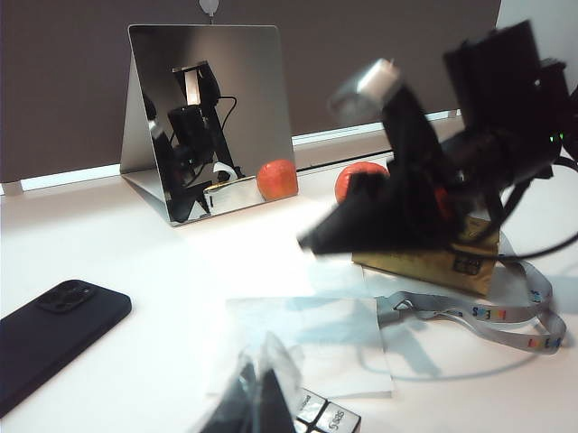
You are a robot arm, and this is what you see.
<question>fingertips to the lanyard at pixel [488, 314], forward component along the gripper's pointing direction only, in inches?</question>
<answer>8.1 in</answer>
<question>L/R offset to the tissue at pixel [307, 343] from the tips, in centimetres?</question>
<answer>right 1.6 cm</answer>
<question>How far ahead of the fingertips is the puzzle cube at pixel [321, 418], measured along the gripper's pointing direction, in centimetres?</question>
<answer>6.8 cm</answer>
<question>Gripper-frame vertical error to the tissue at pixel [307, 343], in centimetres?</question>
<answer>down 16.7 cm</answer>
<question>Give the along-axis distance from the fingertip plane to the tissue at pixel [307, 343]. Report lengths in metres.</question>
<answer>0.173 m</answer>
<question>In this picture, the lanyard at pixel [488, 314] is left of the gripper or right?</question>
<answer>right</answer>
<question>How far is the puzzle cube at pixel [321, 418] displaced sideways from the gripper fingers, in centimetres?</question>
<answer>right 2.1 cm</answer>
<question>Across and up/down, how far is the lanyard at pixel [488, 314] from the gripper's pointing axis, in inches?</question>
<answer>right 6.7 in; down 6.5 in</answer>
